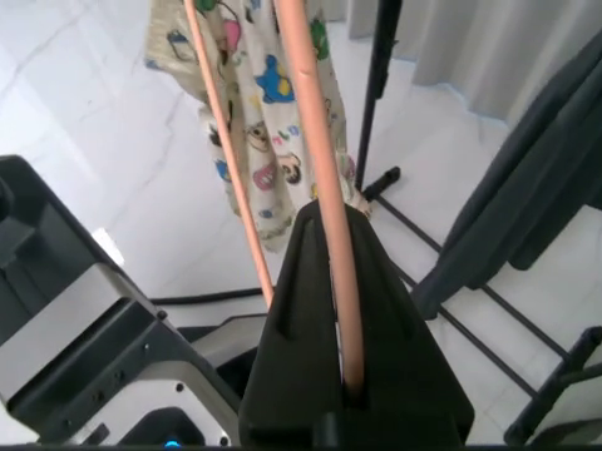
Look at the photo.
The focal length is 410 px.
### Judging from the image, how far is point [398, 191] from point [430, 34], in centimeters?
58.2 cm

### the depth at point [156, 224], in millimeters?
1282 mm

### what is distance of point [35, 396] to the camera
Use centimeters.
35.6 cm

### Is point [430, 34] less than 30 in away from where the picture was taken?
no

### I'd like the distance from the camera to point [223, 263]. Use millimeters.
1218 mm

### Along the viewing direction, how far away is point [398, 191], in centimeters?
134.4 cm

